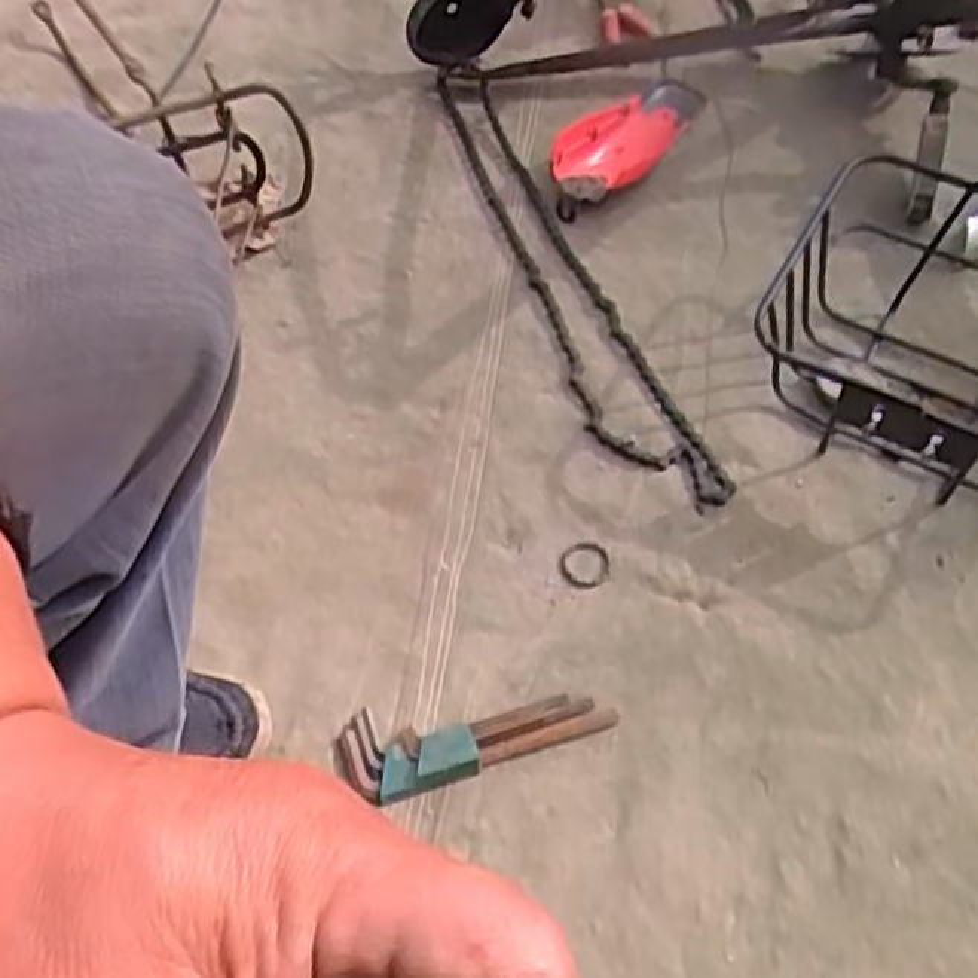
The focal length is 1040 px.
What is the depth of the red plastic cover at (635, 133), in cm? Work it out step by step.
Edge pixels: (551, 177), (703, 101)
Actual span ≈ 16.2 cm
Span in pixels = √((703 - 551)² + (177 - 101)²) = 170 px
Depth = focal length × actual span / span in pixels = 1040 × 16.2 / 170 = 99.1 cm
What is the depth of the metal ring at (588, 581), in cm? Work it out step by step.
Edge pixels: (557, 565), (610, 565)
Actual span ≈ 3.9 cm
Span in pixels = 610 - 557 = 53 px
Depth = focal length × actual span / span in pixels = 1040 × 3.9 / 53 = 76.5 cm
